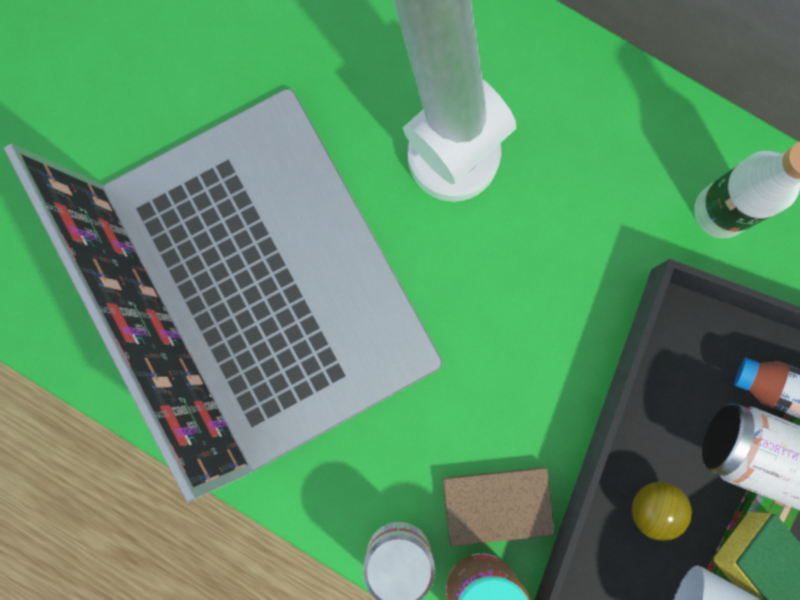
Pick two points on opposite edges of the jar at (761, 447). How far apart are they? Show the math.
Real size ≈ 7.3 cm
Edges: (745, 488), (774, 416)
Size in the image = √((774 − 745)² + (488 − 416)²) = 78 px
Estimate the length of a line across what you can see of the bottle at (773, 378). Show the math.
Real size ≈ 4.4 cm
Edges: (764, 404), (780, 362)
Size in the image = √((780 − 764)² + (404 − 362)²) = 45 px
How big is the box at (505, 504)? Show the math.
Real size ≈ 10.6 cm
Edges: (446, 511), (550, 500)
Size in the image = √((550 − 446)² + (511 − 500)²) = 105 px
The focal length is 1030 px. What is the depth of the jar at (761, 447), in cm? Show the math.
Depth = focal length × real size ÷ size in the image = 1030 × 7.3 ÷ 78 = 96.4 cm
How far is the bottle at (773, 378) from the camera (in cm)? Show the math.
Depth = focal length × real size ÷ size in the image = 1030 × 4.4 ÷ 45 = 100.7 cm
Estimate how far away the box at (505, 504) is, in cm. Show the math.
Depth = focal length × real size ÷ size in the image = 1030 × 10.6 ÷ 105 = 104.0 cm
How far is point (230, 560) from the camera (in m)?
1.855
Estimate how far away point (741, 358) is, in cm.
108.6
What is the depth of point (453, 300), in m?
1.095
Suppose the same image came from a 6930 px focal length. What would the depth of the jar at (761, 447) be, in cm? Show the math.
Depth = focal length × real size ÷ size in the image = 6930 × 7.3 ÷ 78 = 648.6 cm
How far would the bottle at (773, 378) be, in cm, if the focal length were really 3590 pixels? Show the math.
Depth = focal length × real size ÷ size in the image = 3590 × 4.4 ÷ 45 = 351.0 cm
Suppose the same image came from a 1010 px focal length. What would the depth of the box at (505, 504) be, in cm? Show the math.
Depth = focal length × real size ÷ size in the image = 1010 × 10.6 ÷ 105 = 102.0 cm
